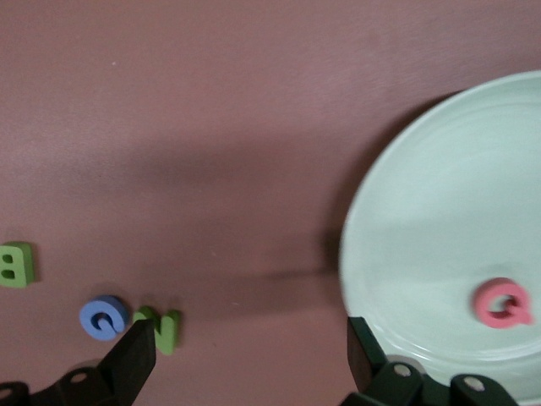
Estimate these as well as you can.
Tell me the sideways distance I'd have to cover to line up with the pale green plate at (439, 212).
Right: 11.4 cm.
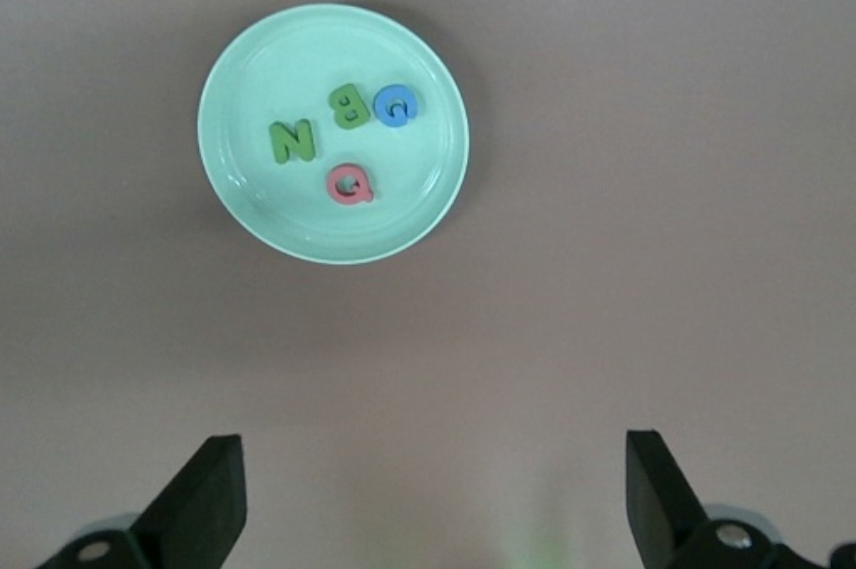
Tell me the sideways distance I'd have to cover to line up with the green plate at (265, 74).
Left: 14.4 cm.
